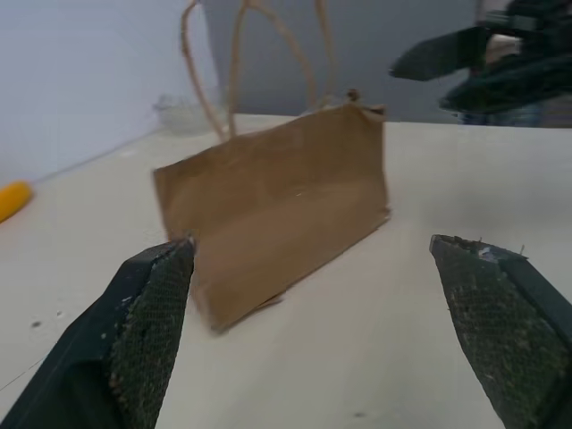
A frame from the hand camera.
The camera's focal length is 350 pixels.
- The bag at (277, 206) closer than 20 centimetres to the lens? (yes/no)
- No
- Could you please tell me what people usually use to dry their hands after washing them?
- A towel
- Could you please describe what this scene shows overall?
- A brown paper bag with looped handles is lying on a pale tabletop, with the dark fingers of a gripper in the foreground. A clear container sits behind the bag, and a small yellow-orange object is at the left edge. Another dark gripper or similar device reaches in from the upper right, and the background is blurry.
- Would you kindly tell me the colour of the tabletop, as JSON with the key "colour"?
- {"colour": "white"}
